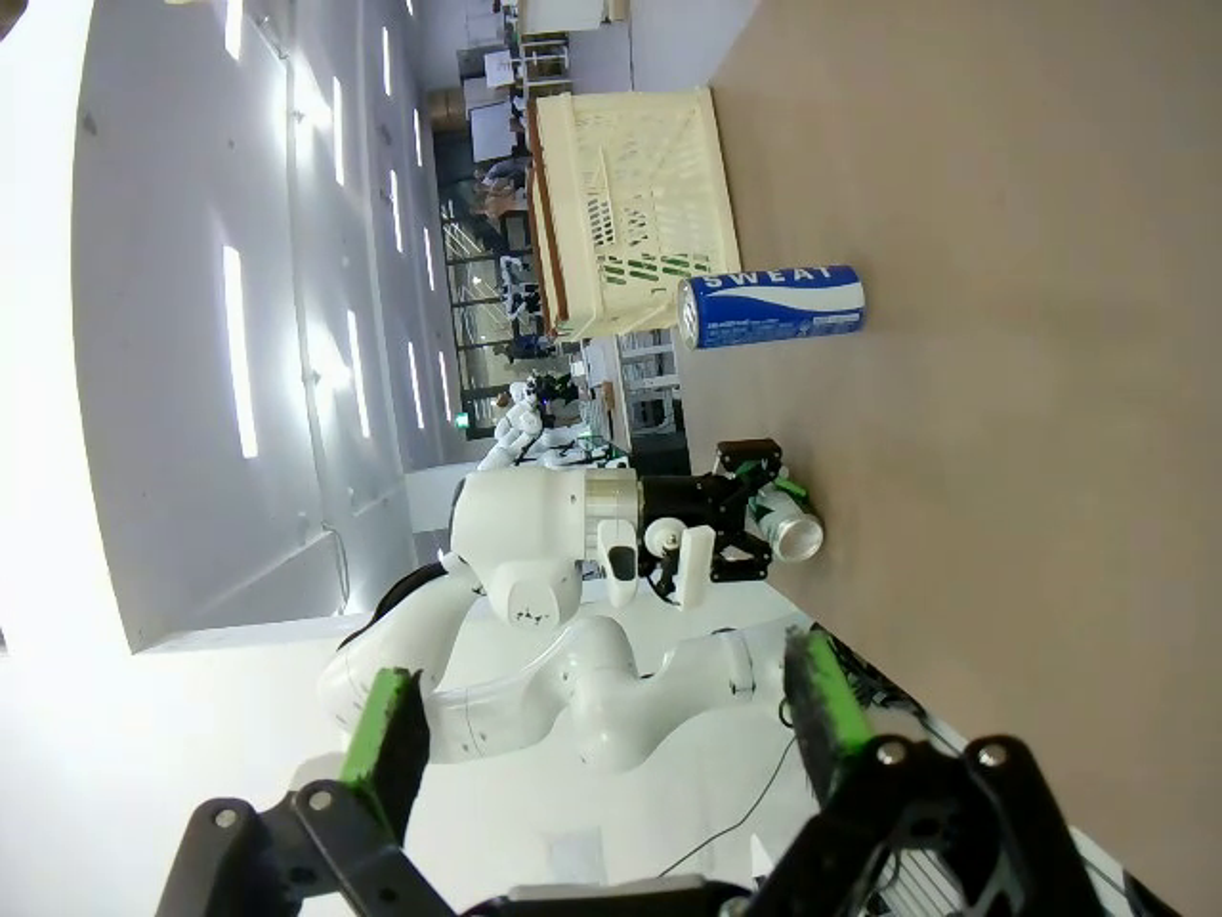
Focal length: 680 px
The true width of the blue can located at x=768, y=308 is 5.1 centimeters.
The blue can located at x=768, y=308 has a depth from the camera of 45.9 centimeters.
